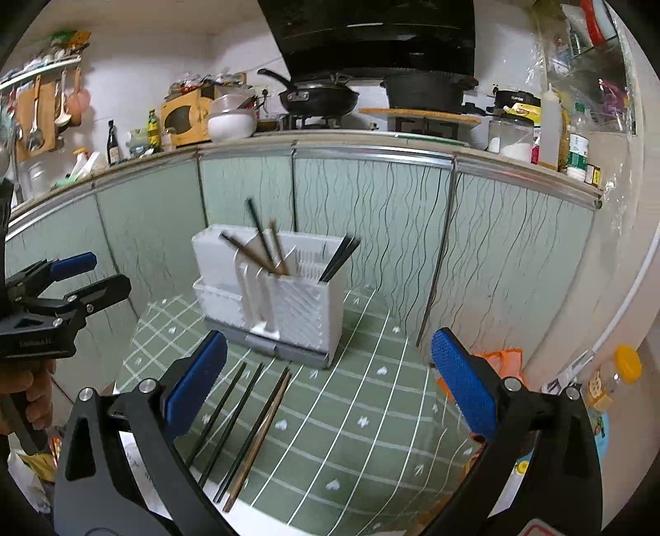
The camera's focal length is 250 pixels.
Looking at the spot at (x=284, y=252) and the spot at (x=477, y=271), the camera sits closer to the spot at (x=284, y=252).
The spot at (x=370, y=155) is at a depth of 60.5 cm.
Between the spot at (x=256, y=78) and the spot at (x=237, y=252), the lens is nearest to the spot at (x=237, y=252).
